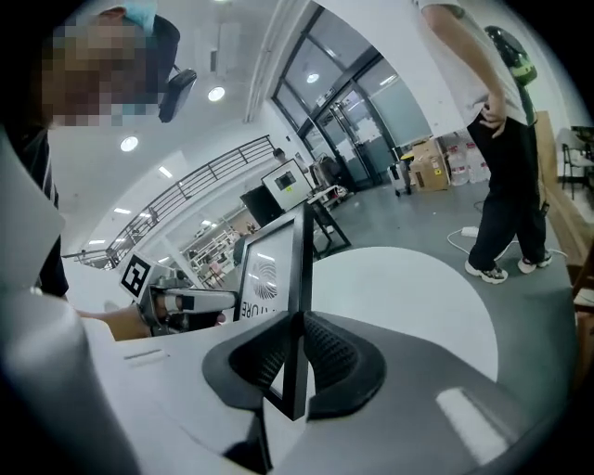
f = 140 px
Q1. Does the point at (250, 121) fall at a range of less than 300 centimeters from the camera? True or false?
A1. false

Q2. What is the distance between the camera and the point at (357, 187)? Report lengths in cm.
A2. 408 centimeters or so.

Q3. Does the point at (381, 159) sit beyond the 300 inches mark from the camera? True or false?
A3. false

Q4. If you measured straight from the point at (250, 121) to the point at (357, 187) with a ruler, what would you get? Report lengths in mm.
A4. I'd say 5244 millimeters.

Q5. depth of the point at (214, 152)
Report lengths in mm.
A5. Close to 4425 millimeters.

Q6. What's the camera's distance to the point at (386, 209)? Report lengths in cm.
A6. That's 211 centimeters.

